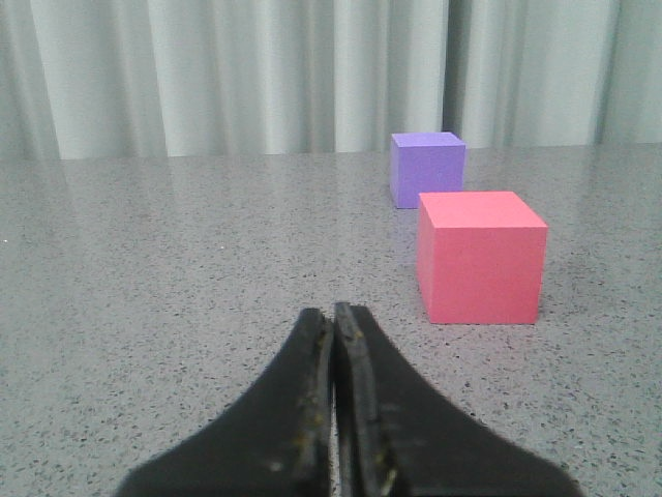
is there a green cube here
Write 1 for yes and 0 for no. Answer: 0
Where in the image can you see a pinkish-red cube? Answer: (481, 258)
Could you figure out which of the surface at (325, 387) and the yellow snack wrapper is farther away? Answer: yellow snack wrapper not found
